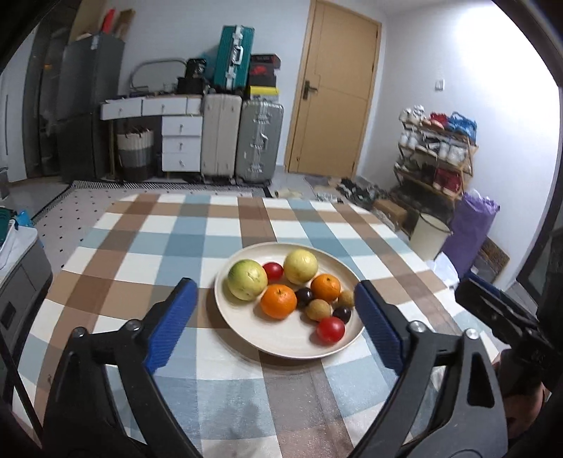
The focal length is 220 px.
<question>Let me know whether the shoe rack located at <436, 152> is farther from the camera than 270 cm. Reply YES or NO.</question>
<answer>NO</answer>
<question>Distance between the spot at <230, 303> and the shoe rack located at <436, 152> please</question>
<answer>162.9 cm</answer>
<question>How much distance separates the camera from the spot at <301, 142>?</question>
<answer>231.4 cm</answer>
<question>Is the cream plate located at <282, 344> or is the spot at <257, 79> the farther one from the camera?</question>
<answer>the spot at <257, 79></answer>
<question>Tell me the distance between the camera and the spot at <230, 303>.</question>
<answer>24.8 cm</answer>
